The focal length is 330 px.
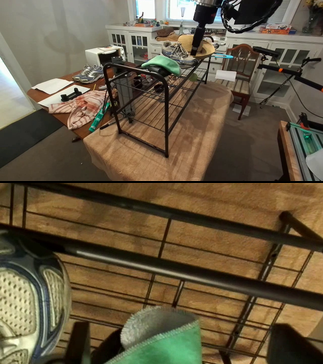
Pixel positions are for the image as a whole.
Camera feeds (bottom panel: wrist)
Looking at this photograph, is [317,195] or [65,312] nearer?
[65,312]

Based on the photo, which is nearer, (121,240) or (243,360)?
(121,240)

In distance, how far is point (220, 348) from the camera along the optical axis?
2.196 feet

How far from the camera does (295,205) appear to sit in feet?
1.895

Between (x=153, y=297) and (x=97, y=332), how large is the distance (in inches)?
5.44

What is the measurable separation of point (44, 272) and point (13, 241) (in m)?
0.030

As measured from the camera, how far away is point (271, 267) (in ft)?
1.991

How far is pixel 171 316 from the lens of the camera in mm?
278

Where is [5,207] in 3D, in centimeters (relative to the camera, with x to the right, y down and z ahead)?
(-26.4, -11.3, 54.4)

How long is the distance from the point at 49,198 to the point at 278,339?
0.476 m

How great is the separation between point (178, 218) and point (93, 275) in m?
0.237

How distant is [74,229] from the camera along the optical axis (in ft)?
1.862

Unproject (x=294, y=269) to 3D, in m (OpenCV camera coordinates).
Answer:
(0.229, -0.006, 0.621)

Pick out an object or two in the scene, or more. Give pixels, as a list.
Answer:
- black metal wire rack (149, 263)

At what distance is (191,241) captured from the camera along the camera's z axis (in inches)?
23.24

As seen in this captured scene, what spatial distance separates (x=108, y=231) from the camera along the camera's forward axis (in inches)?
22.52

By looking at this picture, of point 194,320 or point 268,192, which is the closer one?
point 194,320

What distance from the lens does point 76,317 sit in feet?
2.106
